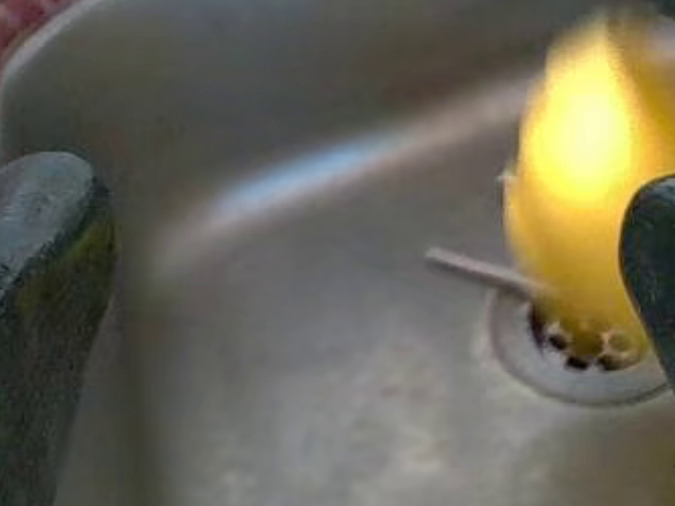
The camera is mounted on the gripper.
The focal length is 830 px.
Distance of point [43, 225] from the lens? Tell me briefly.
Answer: Roughly 8.2 cm from the viewpoint.
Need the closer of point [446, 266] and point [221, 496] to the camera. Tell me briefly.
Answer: That would be point [221, 496].
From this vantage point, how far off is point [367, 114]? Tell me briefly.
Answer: Roughly 41.7 cm from the viewpoint.
